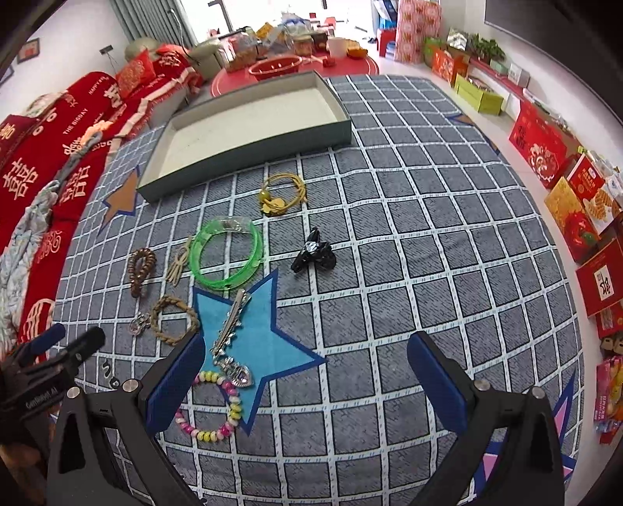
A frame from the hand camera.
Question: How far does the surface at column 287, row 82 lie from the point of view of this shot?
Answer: 33.5 centimeters

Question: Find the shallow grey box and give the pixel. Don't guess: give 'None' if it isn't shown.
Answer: column 249, row 117

